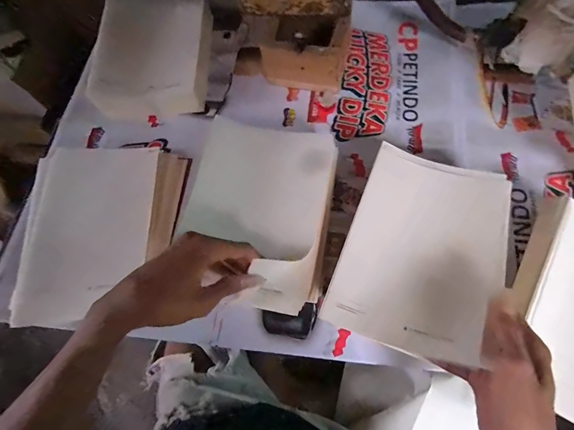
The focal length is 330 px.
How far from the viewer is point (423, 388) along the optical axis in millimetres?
479

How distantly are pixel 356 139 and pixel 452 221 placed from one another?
0.671 feet

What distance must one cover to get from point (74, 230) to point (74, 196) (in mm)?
50

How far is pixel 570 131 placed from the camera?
0.458 meters

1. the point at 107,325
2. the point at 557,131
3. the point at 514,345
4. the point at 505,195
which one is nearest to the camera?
the point at 514,345

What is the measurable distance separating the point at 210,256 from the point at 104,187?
0.301 m

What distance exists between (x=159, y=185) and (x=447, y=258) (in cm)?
40.6

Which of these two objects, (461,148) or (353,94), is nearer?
(461,148)

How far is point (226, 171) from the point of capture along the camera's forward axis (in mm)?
417

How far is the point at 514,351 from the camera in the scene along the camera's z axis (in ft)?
0.817

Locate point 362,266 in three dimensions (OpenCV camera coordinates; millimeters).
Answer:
(86, 57, 358)

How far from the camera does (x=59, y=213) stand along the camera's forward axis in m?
0.512

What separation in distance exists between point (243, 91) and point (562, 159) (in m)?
0.502

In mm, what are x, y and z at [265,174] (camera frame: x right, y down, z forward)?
(-25, -52, 424)

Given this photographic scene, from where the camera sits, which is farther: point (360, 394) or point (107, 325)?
point (360, 394)

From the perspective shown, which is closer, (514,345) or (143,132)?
(514,345)

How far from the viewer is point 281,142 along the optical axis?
17.00 inches

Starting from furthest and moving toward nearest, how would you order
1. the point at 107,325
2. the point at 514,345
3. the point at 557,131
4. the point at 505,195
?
the point at 557,131 → the point at 505,195 → the point at 107,325 → the point at 514,345

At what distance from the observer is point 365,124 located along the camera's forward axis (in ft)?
1.673

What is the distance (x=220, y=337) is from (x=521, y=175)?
477mm

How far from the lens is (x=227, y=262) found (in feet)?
1.103

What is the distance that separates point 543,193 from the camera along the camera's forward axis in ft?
1.405

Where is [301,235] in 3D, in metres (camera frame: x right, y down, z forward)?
(0.019, 0.024, 0.389)
